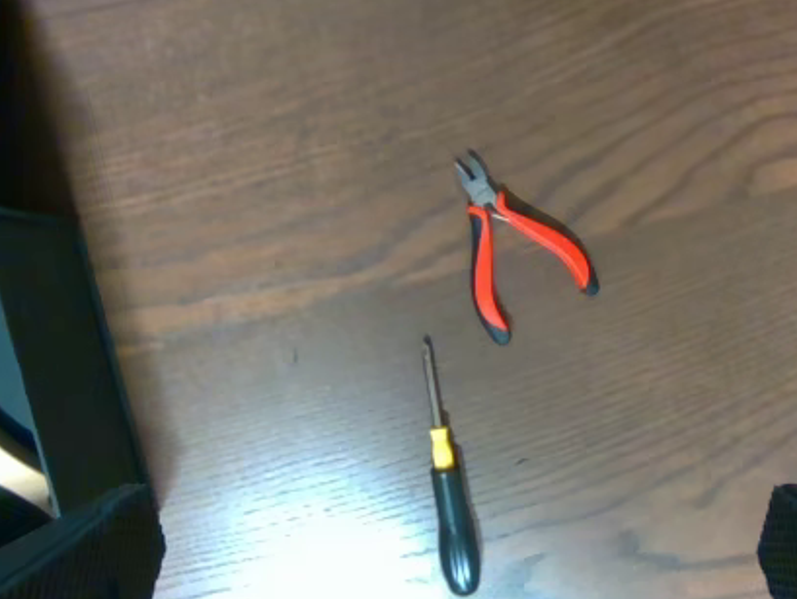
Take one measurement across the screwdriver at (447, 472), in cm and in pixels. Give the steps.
Real span ≈ 15.3 cm
Edges: (429, 338), (465, 594)
Span in pixels = sqrt((465 - 429)^2 + (594 - 338)^2) = 259 px
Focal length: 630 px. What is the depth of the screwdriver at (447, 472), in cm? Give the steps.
Depth = focal length * real span / span in pixels = 630 * 15.3 / 259 = 37.2 cm
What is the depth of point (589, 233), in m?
0.38
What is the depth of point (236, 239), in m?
0.37
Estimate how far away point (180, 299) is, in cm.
37.0
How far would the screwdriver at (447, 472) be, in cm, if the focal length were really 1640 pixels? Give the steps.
Depth = focal length * real span / span in pixels = 1640 * 15.3 / 259 = 96.9 cm
